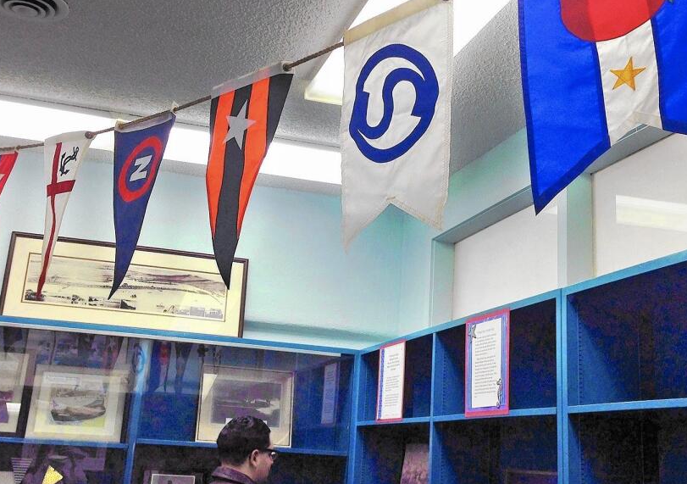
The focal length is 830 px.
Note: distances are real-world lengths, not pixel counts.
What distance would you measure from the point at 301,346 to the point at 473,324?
53.6 inches

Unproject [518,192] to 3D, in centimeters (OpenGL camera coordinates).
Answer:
(73, 21, -348)

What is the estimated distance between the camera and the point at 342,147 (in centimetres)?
195

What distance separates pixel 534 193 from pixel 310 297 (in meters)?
3.19

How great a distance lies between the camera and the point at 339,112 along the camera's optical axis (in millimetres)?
3672

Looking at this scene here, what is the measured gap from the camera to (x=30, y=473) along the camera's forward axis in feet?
12.1

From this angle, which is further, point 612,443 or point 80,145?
point 80,145

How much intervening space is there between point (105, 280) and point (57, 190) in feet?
4.55

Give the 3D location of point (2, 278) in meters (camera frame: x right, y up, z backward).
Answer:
(-1.69, -0.18, -4.15)

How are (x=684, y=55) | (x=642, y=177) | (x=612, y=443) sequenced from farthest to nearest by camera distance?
1. (x=642, y=177)
2. (x=612, y=443)
3. (x=684, y=55)

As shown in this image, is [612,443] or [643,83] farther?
[612,443]

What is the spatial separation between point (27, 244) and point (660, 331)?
3076 mm

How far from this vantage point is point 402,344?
3.56 metres

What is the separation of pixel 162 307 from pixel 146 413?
2.02 ft

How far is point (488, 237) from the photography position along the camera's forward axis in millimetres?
3942

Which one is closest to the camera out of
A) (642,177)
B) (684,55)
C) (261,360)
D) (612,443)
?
(684,55)

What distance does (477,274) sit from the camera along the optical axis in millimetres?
4015

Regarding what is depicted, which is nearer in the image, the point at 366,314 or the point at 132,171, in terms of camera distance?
the point at 132,171

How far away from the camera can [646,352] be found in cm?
248

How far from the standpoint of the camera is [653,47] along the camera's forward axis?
4.56ft

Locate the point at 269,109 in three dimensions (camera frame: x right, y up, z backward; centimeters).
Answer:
(-20, 36, -228)

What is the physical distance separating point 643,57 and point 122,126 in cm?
182

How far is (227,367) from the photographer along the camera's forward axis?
13.1ft
